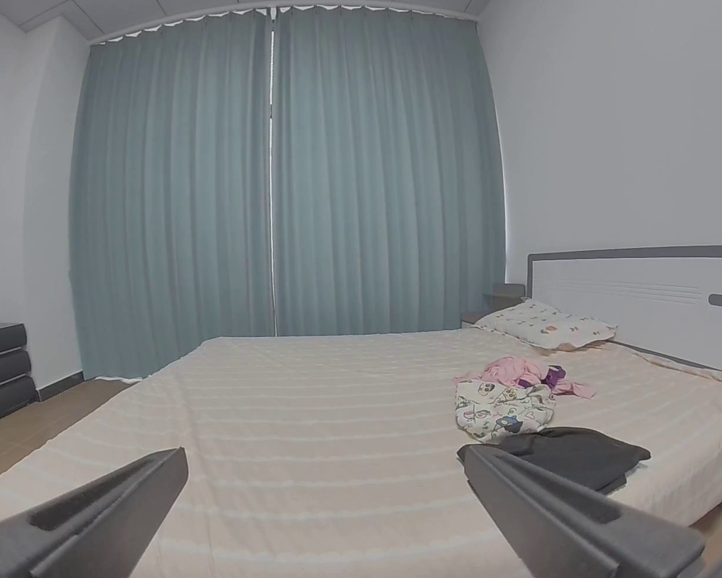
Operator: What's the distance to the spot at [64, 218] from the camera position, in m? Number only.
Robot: 1.590
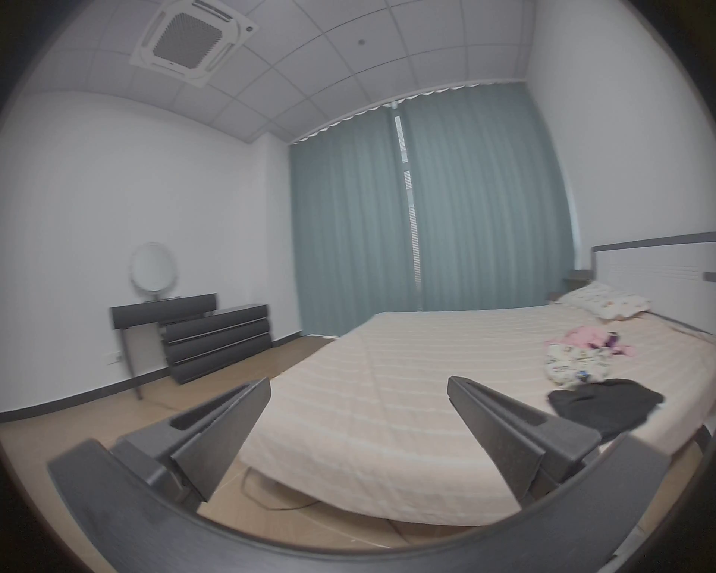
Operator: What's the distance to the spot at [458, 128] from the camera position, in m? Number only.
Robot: 1.554
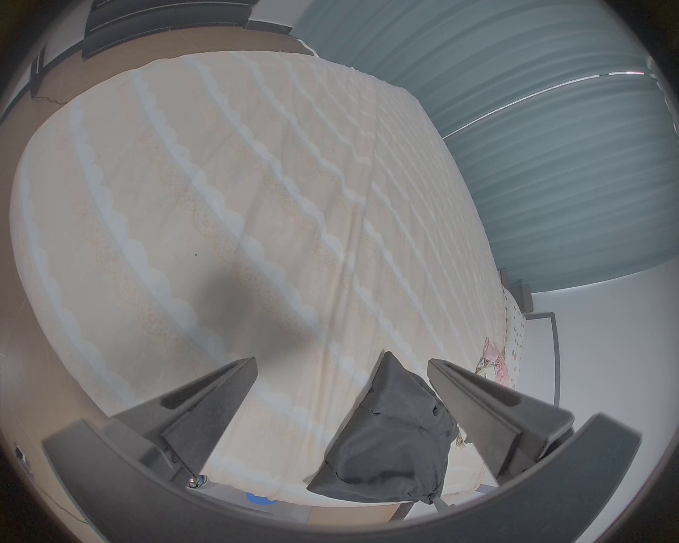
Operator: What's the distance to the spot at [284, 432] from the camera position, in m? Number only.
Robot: 0.129
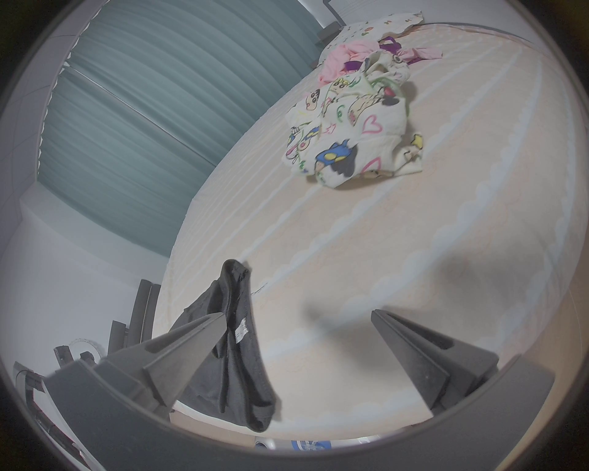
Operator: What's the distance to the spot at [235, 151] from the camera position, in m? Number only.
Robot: 0.841
